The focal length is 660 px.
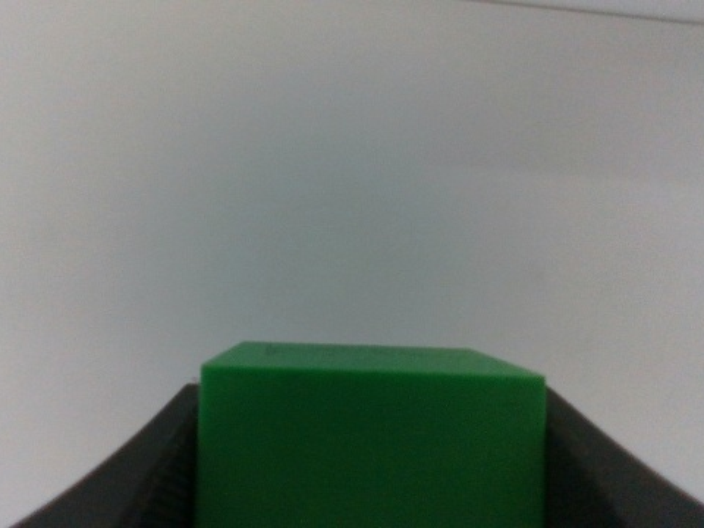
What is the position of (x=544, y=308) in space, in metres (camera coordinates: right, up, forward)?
(0.086, -0.020, 0.301)

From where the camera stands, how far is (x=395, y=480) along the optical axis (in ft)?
0.34

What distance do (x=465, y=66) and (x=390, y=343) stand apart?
0.13 meters

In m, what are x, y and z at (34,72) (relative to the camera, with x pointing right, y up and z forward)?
(-0.145, 0.087, 0.298)

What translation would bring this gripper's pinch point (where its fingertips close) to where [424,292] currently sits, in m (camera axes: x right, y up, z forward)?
(0.031, 0.019, 0.179)

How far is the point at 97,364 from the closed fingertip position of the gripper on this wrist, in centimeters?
19.7

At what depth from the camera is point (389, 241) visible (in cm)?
30.0

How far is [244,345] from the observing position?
0.27m

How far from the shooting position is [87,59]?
300mm

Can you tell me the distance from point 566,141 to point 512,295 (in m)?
0.08

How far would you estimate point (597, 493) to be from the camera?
8.4 centimetres

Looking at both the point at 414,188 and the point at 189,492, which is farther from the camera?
the point at 414,188

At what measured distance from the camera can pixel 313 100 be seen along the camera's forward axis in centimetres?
30.6

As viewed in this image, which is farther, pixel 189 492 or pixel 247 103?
pixel 247 103

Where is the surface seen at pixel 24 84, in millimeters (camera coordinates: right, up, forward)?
(-149, 82, 297)

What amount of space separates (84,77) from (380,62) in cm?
13.6

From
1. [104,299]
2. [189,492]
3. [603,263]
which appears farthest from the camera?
[603,263]

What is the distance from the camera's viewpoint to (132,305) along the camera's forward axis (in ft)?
0.94

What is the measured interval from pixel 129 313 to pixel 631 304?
0.729ft

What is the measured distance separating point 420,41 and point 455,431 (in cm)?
24.6

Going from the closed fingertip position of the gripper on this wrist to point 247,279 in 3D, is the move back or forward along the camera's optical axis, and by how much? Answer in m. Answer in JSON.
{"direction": "forward", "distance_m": 0.173}

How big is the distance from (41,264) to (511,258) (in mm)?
208

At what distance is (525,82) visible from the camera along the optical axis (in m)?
0.32

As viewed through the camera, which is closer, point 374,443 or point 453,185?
point 374,443

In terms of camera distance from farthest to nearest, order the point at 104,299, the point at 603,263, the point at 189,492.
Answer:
the point at 603,263 > the point at 104,299 > the point at 189,492

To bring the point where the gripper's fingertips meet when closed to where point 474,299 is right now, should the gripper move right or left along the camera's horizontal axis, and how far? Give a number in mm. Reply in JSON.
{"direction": "right", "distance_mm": 53}

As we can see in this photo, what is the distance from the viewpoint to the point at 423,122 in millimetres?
308
